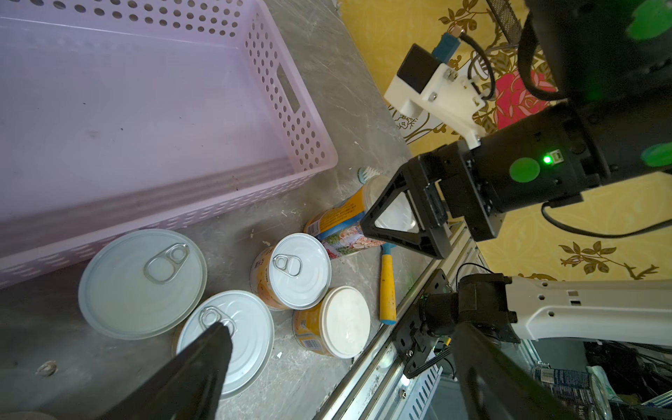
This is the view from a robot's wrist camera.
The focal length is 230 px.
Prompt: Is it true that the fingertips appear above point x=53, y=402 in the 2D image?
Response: Yes.

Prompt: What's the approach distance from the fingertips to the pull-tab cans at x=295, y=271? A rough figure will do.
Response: 0.13 m.

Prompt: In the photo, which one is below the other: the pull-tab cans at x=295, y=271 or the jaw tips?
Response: The jaw tips.

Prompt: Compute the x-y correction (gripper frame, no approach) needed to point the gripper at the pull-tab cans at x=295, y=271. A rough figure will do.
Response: Left by 0.05 m, then down by 0.09 m.

